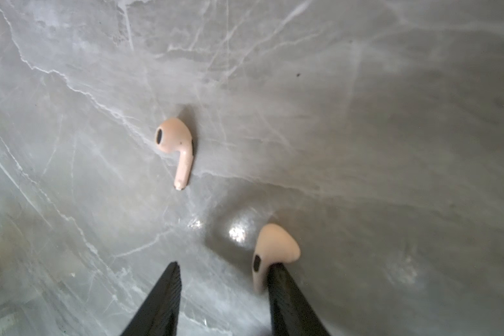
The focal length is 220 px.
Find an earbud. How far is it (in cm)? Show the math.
Position in the image: (173, 137)
Endpoints: (165, 120), (189, 175)
Apparent span = sqrt((189 - 165)^2 + (175 - 120)^2) = 60 px
Actual span: about 2.7 cm
Depth = focal length * actual span / apparent span = 220 * 2.7 / 60 = 9.9 cm
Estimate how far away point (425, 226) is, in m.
0.075
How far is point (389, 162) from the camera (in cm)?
7.7
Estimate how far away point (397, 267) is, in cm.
7.9
